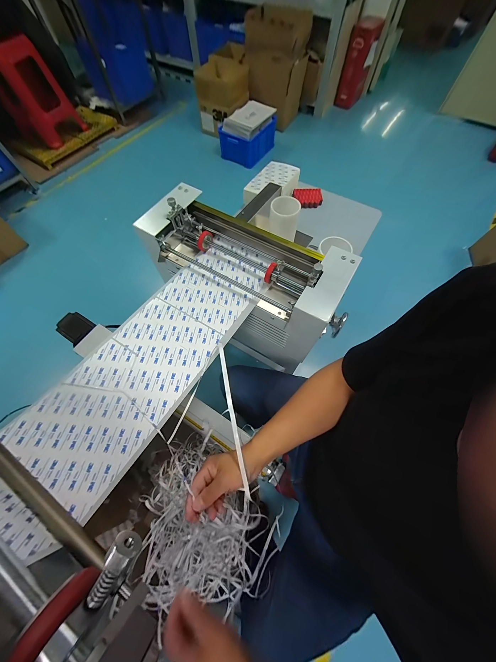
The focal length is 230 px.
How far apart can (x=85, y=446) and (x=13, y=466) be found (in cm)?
8.7

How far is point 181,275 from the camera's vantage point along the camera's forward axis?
55.8 centimetres

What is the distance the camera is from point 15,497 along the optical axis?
12.21 inches

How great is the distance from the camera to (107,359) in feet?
1.454

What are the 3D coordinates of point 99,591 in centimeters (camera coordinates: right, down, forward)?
(-12.7, 22.3, 19.7)

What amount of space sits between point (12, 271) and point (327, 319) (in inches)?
81.91

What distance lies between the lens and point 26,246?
5.285ft

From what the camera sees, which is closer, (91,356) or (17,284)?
(91,356)

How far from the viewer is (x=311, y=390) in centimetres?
40.2

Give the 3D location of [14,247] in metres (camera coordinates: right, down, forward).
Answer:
(-1.579, -0.566, 1.554)

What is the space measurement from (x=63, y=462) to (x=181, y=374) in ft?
0.698

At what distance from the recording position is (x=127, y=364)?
0.438m

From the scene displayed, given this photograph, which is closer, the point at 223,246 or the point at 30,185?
the point at 223,246

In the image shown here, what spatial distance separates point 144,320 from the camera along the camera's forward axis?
489 mm

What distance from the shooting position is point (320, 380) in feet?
1.325

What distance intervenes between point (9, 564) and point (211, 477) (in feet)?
0.766

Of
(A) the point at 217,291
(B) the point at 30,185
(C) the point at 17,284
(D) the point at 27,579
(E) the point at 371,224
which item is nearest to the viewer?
(D) the point at 27,579

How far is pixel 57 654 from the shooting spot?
16.9 centimetres

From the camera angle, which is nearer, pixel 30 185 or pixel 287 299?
pixel 287 299

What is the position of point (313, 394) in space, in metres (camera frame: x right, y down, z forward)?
(0.113, 0.110, 0.398)

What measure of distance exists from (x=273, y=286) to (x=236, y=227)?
0.177 meters

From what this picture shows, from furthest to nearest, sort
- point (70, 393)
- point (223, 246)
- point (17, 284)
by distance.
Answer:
point (17, 284), point (223, 246), point (70, 393)

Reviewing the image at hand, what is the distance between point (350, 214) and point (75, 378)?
1.086 m
